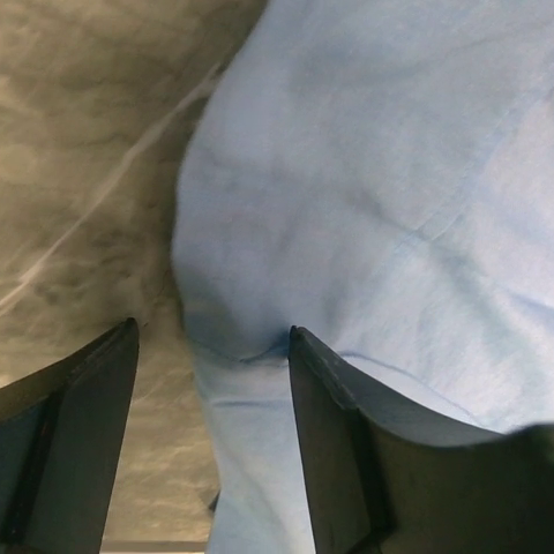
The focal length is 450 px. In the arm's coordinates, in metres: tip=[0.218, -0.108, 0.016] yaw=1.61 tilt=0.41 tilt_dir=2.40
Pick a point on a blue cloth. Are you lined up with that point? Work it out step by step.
Blue cloth: pixel (389, 187)
Going straight down, the gripper lands at: (206, 318)
Gap right in the picture ≈ 0.058 m
Gap up in the picture ≈ 0.044 m
Picture right, in the arm's axes = (cos(yaw), sin(yaw)) = (cos(1.61), sin(1.61)) = (-0.039, 0.999)
Picture up, in the arm's axes = (-sin(yaw), cos(yaw)) = (-0.999, -0.039)
Move = gap right × picture right + gap up × picture up = 0.058 × (-0.039, 0.999) + 0.044 × (-0.999, -0.039) = (-0.046, 0.056) m
Goal = tip + move = (0.218, -0.108) + (-0.046, 0.056) = (0.172, -0.052) m
Length of the move = √((-0.046)² + 0.056²) = 0.072 m
Lined up (within 0.02 m)? 0.072 ≥ 0.02, so no
